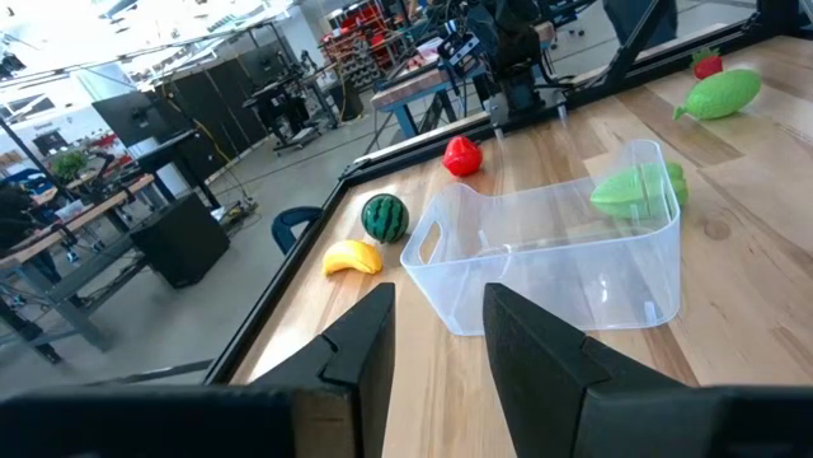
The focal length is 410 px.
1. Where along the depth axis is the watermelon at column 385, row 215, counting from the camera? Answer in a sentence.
From where the picture was taken, the watermelon at column 385, row 215 is about 52.0 cm away.
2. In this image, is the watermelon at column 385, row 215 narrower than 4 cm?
No.
